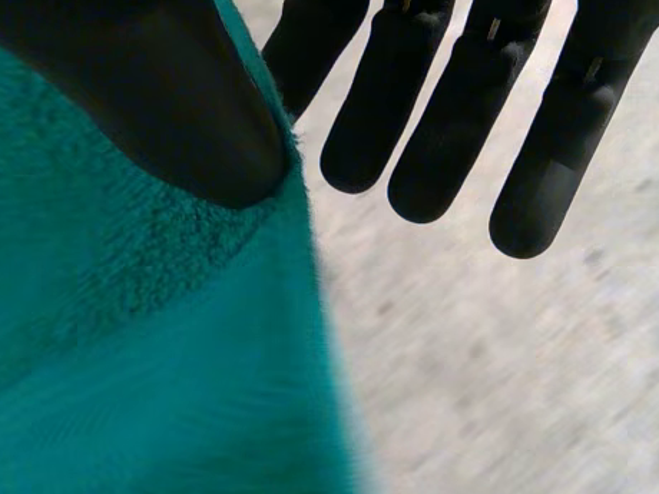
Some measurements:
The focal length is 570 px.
Input: camera to point (467, 481) distance pls
Roughly is fine.
Output: 41 cm
Input: From the camera, how far is point (641, 135)? Roughly is fine.
Output: 49 cm
Input: More than 58 cm between the camera and point (490, 391)? (Y/N)
Output: N
